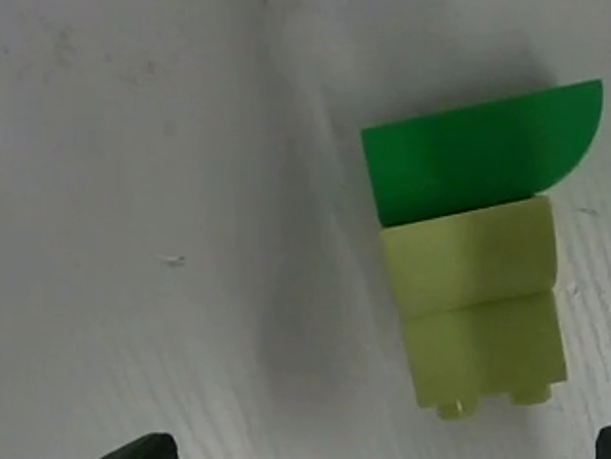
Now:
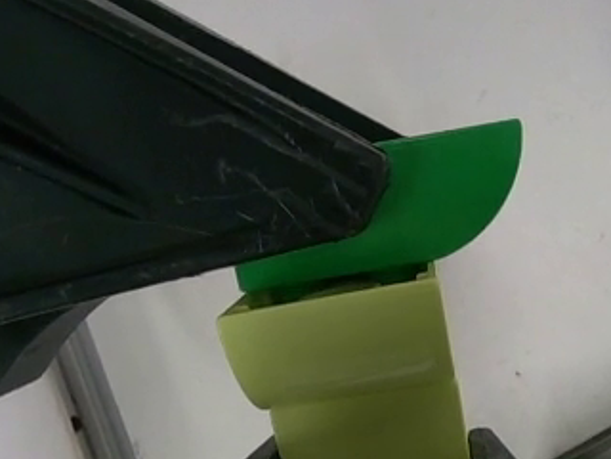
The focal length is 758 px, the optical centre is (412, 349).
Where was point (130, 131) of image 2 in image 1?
moved
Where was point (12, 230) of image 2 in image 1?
moved
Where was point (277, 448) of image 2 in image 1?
on the gripper
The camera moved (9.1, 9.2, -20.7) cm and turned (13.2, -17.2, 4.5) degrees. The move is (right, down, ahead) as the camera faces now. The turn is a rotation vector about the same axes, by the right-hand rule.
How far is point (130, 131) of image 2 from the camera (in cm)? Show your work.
Same point in image 1: it moved, so can't triangulate
Depth ≈ 11.0 cm
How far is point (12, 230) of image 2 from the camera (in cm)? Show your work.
Same point in image 1: it moved, so can't triangulate
Depth ≈ 11.7 cm
